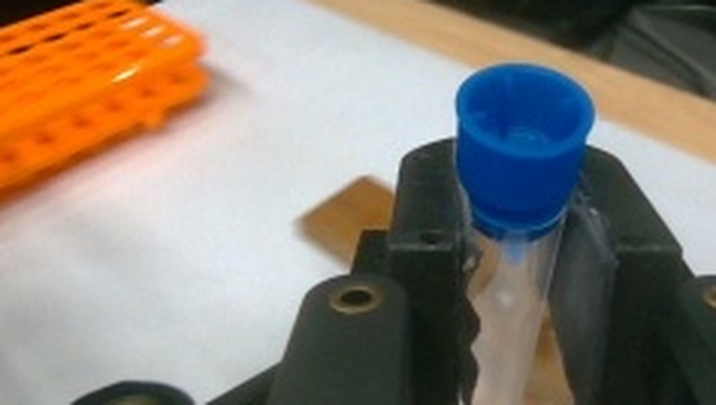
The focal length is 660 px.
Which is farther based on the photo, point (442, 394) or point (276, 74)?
point (276, 74)

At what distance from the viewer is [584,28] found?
5.393ft

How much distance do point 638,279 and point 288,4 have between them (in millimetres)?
553

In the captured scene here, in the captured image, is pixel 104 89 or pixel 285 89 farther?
pixel 285 89

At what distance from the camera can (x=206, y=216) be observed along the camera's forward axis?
38.1 cm

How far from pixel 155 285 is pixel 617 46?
1675 millimetres

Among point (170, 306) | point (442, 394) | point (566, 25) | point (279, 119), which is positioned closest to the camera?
point (442, 394)

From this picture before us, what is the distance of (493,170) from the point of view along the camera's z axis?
0.215 feet

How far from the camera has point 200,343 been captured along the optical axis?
1.033 ft

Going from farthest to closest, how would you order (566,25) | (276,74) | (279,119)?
1. (566,25)
2. (276,74)
3. (279,119)

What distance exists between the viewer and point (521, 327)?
0.289 ft

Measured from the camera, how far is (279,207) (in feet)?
1.25

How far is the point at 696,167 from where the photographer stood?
36.8 centimetres

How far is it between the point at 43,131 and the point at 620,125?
1.170 feet

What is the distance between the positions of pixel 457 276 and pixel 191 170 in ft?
1.18

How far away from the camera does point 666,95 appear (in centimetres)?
46.2

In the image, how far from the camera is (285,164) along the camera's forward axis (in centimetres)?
40.9

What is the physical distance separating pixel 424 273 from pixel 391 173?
0.32 meters

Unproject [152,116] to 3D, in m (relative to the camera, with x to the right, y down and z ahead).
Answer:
(-0.129, -0.056, 0.435)

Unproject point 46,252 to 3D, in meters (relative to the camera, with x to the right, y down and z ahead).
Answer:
(-0.162, 0.026, 0.371)

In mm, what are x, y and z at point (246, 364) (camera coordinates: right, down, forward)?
(-48, 71, 302)
